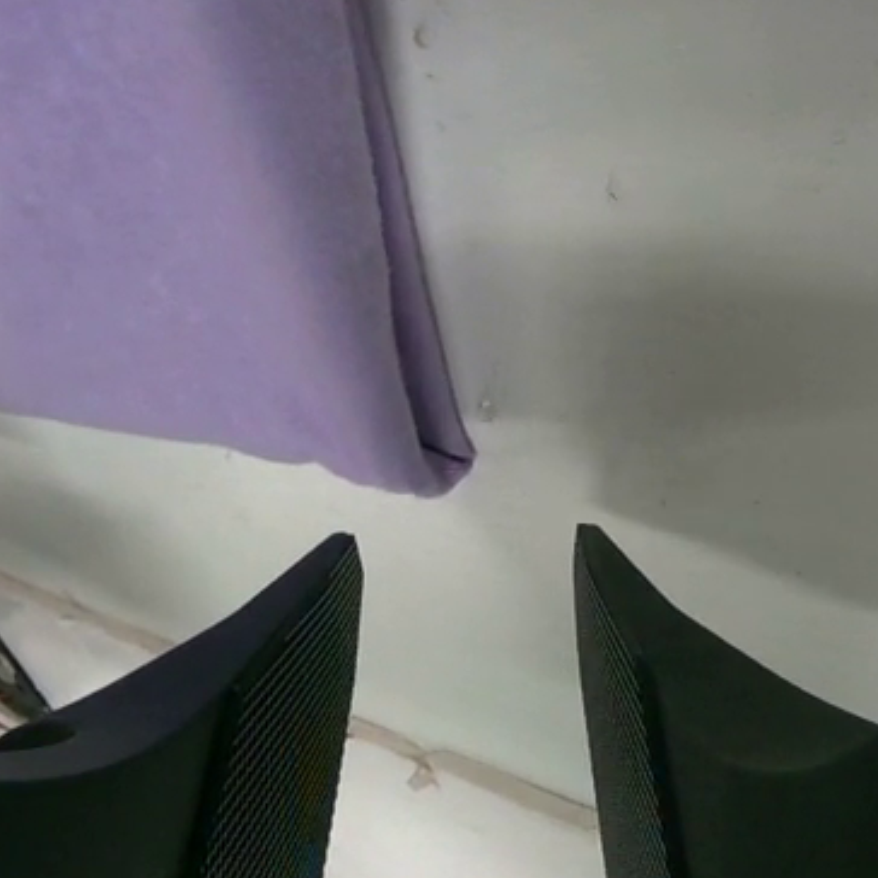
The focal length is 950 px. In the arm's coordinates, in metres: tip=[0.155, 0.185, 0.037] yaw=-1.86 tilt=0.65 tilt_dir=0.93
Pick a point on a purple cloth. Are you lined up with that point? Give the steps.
Purple cloth: at (61, 162)
Going straight down, the gripper lands at: (543, 472)
Error right in the picture ~ -0.095 m
Error up in the picture ~ 0.039 m
Picture right, in the arm's axes = (cos(yaw), sin(yaw)) = (cos(-1.86), sin(-1.86)) = (-0.285, -0.958)
Picture up, in the arm's axes = (-sin(yaw), cos(yaw)) = (0.958, -0.285)
Move = error right * picture right + error up * picture up = -0.095 * (-0.285, -0.958) + 0.039 * (0.958, -0.285) = (0.064, 0.080) m
Target = tip + move = (0.155, 0.185) + (0.064, 0.080) = (0.219, 0.265) m
Length of the move = sqrt(0.064**2 + 0.080**2) = 0.102 m
Lined up (within 0.02 m)? 0.102 >= 0.02, so no
